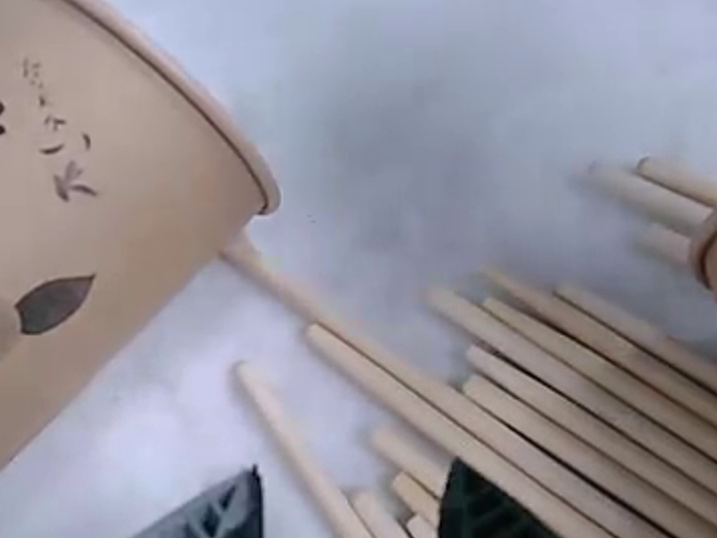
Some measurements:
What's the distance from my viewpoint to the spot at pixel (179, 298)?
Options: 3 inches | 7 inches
7 inches
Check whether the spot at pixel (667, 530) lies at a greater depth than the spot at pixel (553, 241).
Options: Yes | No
No
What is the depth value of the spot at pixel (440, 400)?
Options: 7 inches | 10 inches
7 inches
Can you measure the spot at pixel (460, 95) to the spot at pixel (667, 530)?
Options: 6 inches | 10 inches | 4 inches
4 inches
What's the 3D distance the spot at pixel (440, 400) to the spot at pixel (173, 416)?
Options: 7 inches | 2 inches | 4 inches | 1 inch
2 inches
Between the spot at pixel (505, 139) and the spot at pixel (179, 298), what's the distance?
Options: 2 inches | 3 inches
3 inches
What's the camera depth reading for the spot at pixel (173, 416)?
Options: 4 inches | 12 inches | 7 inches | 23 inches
7 inches
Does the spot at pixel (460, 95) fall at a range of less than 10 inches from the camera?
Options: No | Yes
Yes
